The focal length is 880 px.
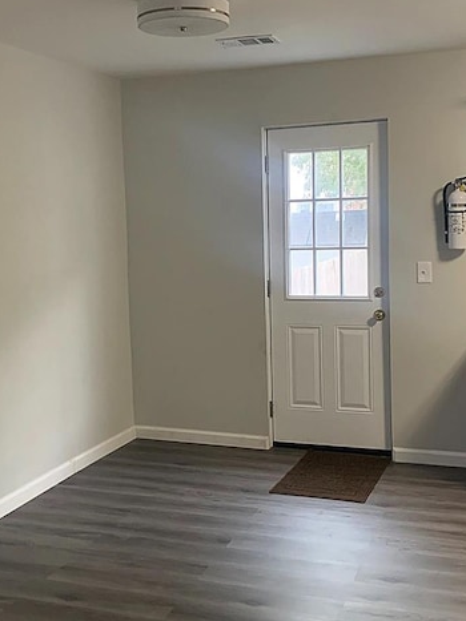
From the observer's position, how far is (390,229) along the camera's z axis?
5.27m

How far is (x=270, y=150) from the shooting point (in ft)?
18.2

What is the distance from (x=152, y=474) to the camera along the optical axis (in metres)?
5.18

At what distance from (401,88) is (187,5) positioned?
2.00 m

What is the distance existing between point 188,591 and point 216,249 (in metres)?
2.60

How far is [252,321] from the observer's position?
18.5ft

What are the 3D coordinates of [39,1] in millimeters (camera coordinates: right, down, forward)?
(-812, -1295, 3630)

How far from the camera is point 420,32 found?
455cm

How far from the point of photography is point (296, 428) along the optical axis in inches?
224

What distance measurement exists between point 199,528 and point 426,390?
5.75 feet

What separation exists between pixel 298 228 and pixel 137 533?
7.37 ft

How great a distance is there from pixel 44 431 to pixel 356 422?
1929 millimetres

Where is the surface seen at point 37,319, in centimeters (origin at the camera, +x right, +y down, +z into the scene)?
(-108, 5, 483)

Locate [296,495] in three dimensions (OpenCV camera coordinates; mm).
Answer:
(336, 992, 4765)

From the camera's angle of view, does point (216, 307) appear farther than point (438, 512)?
Yes

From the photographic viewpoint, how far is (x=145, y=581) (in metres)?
3.66

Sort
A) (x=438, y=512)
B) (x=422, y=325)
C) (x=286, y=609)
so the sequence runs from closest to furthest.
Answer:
(x=286, y=609) → (x=438, y=512) → (x=422, y=325)

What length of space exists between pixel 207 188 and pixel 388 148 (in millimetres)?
1170

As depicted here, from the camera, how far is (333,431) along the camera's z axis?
5.61m

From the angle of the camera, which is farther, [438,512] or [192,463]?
[192,463]

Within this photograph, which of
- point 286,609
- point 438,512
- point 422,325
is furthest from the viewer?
point 422,325

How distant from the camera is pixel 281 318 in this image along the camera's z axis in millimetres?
5637
